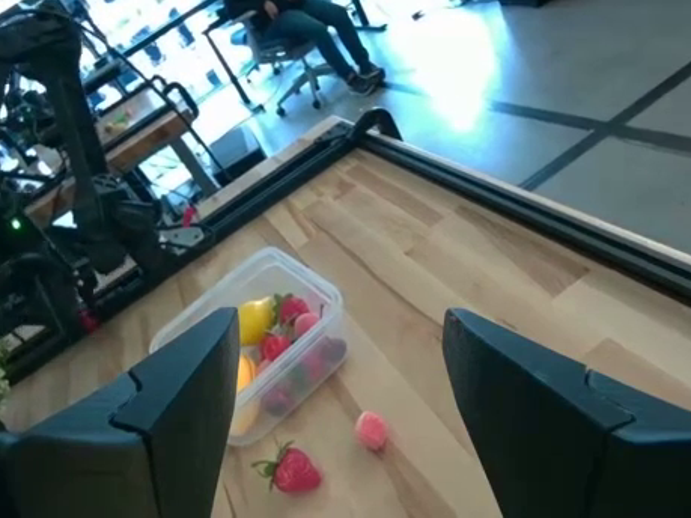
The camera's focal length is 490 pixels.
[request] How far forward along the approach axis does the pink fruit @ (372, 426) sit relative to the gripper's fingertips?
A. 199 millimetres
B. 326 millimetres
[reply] A.
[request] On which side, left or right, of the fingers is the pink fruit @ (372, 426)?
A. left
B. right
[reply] B.
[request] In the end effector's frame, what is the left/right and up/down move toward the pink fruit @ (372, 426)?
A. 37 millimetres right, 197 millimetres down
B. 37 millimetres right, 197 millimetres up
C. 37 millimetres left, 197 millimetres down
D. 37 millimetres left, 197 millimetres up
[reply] A.
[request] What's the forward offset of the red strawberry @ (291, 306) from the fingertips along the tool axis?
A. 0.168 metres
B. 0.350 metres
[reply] B.
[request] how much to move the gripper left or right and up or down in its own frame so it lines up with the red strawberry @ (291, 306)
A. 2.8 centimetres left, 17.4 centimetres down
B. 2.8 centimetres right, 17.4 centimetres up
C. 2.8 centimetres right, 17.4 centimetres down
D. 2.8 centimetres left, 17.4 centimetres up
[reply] A.
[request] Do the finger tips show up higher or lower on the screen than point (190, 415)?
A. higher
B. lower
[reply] A.
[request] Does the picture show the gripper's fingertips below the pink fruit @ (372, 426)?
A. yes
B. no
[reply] B.
